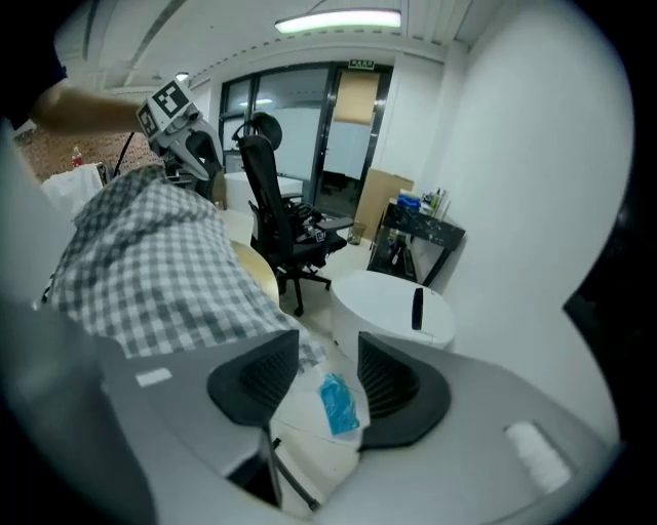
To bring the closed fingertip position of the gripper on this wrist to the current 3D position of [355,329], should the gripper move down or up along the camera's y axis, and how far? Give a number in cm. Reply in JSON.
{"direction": "down", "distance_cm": 29.0}

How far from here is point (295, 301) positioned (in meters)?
1.170

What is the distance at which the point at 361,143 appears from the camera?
6.635 ft

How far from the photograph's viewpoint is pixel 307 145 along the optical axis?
7.436 ft

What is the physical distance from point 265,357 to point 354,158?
2679 mm

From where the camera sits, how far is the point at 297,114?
203.9cm

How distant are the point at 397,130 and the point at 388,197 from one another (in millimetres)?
888

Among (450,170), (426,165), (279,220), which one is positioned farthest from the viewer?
(426,165)

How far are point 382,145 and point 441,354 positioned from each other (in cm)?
230.4

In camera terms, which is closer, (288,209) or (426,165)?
(288,209)

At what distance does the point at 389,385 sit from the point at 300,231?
0.925 metres

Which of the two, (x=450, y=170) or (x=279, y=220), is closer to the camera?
(x=279, y=220)

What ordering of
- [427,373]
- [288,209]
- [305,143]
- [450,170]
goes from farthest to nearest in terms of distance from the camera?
1. [305,143]
2. [450,170]
3. [288,209]
4. [427,373]

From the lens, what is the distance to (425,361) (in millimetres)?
60

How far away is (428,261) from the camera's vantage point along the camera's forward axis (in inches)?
45.26

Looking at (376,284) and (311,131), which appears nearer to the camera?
(376,284)

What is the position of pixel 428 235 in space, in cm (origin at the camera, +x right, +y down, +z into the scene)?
(59.2, -12.6, 83.3)

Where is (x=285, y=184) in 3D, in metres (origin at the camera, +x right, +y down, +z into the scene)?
(-0.684, -1.127, 2.233)

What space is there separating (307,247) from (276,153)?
8.552ft

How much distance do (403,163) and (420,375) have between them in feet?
7.447

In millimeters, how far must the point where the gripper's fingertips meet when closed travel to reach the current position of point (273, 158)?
565

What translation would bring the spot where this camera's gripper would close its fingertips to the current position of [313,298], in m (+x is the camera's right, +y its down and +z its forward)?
(-0.128, 0.299, 1.140)

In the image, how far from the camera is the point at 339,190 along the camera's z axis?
2.549 m

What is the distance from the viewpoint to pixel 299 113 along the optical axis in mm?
2024

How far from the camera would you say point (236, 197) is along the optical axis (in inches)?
90.83

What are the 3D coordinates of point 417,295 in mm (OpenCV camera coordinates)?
(450, 204, 723)

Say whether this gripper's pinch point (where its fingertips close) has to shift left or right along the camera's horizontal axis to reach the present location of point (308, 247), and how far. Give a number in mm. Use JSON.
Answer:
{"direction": "left", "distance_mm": 117}
